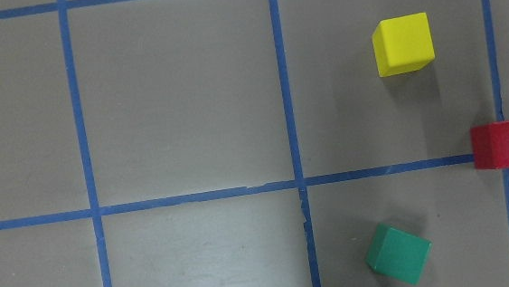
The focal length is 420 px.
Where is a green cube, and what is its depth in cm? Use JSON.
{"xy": [399, 253], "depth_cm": 44.0}
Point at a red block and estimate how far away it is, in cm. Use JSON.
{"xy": [503, 145], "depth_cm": 44.3}
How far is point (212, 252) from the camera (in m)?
0.490
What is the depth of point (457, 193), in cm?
49.3
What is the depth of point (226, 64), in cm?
48.3
